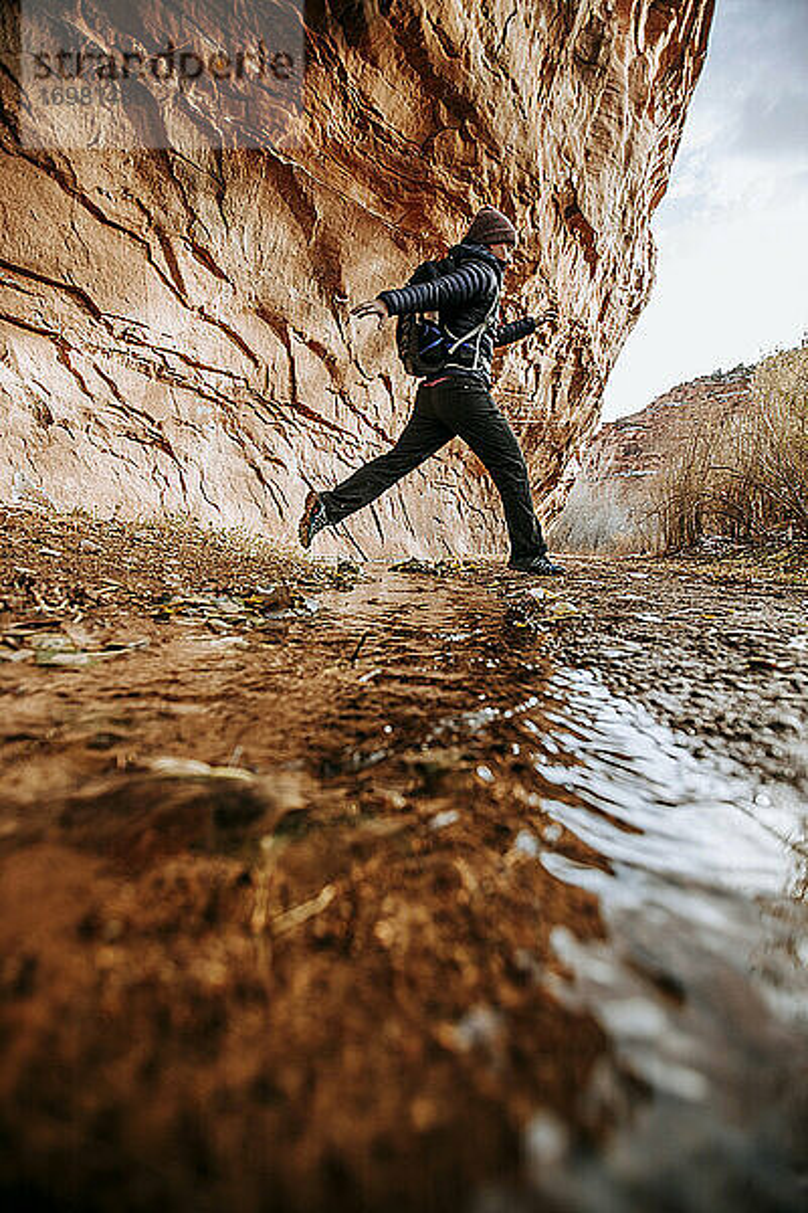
How much distance separates the camera from the black jacket in m?
2.77
Tell me how far into the scene the dark pants sits, measured from the camera. Answer in m.
3.09
Between the hiker and the surface at [79, 488], which is further from where the shot was taken?
surface at [79, 488]
camera to the black backpack longer than camera to the surface at [172, 383]?
No
Check whether the distance from the camera to the surface at [205, 9] is below 1.6 m.
No
